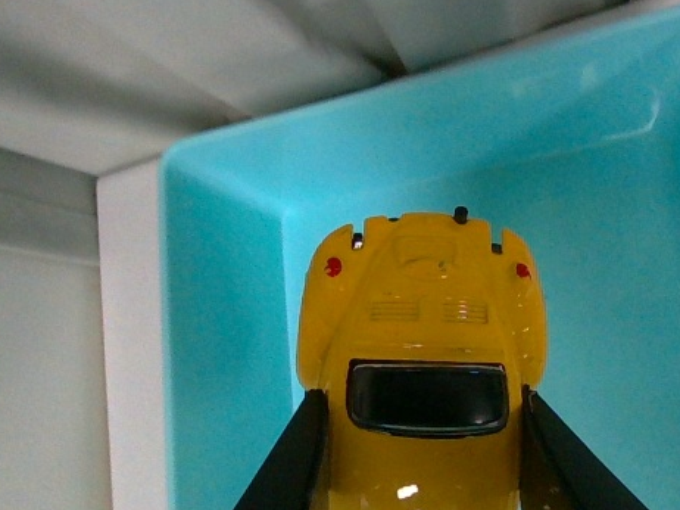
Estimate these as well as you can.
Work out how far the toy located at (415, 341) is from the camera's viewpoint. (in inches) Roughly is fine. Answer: Looks like 4 inches.
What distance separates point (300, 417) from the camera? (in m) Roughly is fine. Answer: The camera is 0.09 metres from point (300, 417).
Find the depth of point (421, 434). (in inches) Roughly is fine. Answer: Approximately 3 inches.
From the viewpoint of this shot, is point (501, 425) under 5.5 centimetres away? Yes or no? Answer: No.
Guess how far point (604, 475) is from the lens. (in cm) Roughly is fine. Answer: The camera is 8 centimetres from point (604, 475).
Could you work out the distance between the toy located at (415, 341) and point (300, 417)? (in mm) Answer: Best guess: 21 millimetres.
